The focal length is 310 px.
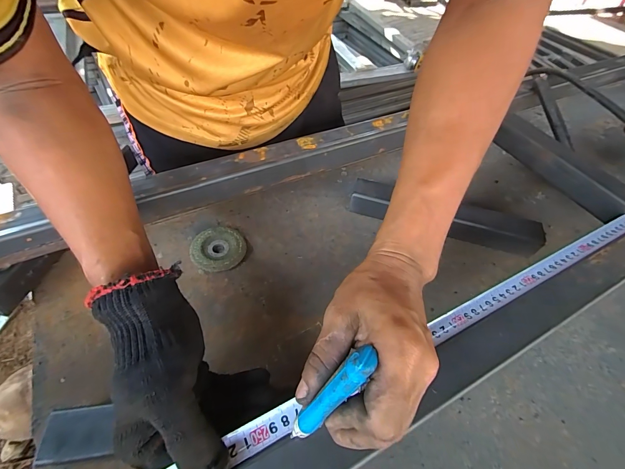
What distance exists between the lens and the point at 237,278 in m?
0.398

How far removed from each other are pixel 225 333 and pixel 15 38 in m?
0.305

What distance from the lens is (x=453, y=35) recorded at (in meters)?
0.251

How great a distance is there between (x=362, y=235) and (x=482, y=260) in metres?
0.176

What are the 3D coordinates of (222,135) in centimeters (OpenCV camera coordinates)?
(-12.3, -13.6, 42.7)

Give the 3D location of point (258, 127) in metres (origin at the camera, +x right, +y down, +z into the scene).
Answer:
(-0.078, -0.155, 0.449)

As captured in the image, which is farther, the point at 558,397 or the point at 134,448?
the point at 558,397

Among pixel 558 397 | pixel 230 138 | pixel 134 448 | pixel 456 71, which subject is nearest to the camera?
pixel 134 448

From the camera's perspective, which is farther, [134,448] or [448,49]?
[448,49]

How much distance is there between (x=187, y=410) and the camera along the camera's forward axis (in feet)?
0.674

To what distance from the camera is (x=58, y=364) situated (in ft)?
1.044

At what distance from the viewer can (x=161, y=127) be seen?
40.3cm

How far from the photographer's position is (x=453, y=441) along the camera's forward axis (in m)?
0.305

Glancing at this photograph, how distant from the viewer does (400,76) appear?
1363 millimetres

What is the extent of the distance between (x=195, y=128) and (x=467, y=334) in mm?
395

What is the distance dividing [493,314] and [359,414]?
0.191 metres

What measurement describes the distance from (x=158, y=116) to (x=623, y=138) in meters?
0.881

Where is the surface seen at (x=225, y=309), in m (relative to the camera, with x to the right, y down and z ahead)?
(-0.104, 0.089, 0.370)

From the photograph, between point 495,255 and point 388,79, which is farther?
point 388,79

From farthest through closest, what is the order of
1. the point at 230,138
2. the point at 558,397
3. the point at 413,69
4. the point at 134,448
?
the point at 413,69, the point at 230,138, the point at 558,397, the point at 134,448

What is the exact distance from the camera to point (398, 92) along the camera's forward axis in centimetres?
139.3

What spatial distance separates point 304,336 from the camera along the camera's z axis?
35.8 centimetres

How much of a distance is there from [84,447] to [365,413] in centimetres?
23.4
